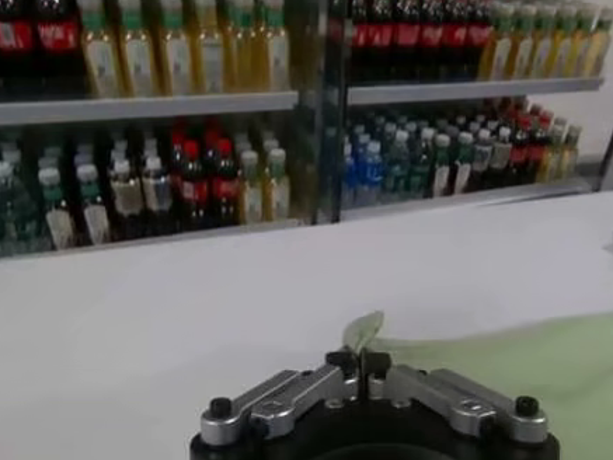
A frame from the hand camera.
> Pick the nearer of the spot at (x=32, y=105) and the spot at (x=491, y=87).
The spot at (x=32, y=105)
> In three-dimensional space, how far apart are the spot at (x=491, y=87) and the spot at (x=571, y=218)? Measure in inches.
About 34.8 in
> nearer the camera? the spot at (x=7, y=177) or the spot at (x=317, y=328)
The spot at (x=317, y=328)
> How far into the scene is the spot at (x=434, y=254), counting from the camera? Measure in inches.
About 15.4 in
> Find the distance between the spot at (x=316, y=56) and the camera. Measure in inches.
About 38.8 in
> Estimate the camera's range to the spot at (x=571, y=218). Measure in inches.
About 18.1 in
